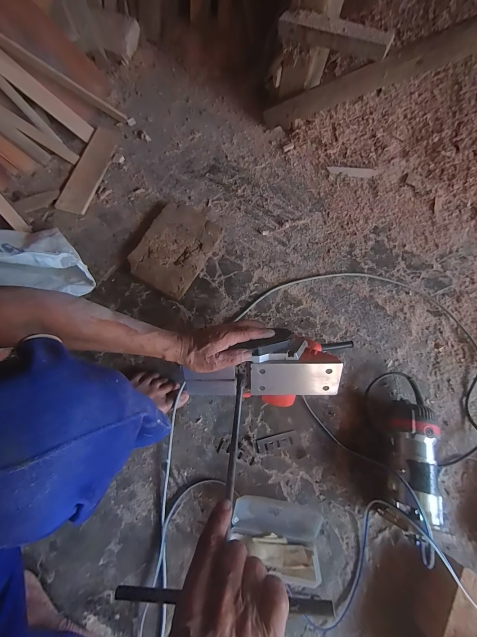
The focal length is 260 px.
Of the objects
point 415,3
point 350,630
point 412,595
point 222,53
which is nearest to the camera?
point 350,630

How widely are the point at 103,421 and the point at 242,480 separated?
1.422ft

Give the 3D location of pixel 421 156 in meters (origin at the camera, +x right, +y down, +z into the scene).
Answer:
(0.514, -0.454, 0.733)

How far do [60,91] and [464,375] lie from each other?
1.226 m

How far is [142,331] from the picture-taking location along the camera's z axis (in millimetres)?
401

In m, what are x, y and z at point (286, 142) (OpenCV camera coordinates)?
(0.143, -0.526, 0.781)

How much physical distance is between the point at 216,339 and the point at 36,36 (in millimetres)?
963

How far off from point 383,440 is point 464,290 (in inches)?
17.12

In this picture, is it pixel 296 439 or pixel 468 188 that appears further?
pixel 468 188

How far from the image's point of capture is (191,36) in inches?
33.74

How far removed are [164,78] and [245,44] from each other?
0.280 metres

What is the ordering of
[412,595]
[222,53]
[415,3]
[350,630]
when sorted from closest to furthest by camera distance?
[350,630] → [412,595] → [415,3] → [222,53]

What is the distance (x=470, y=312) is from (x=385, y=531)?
0.519 meters

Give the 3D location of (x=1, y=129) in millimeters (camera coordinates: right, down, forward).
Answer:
(-612, -488, 673)

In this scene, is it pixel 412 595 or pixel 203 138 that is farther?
pixel 203 138

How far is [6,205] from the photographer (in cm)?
66.0

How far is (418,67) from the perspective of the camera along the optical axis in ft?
1.741

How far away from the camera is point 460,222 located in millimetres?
701

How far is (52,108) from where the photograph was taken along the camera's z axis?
2.345 ft

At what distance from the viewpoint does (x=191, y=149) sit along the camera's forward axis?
30.46 inches

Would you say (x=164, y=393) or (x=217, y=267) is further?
(x=217, y=267)

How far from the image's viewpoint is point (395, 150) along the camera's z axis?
741 millimetres

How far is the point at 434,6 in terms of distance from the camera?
0.669 m
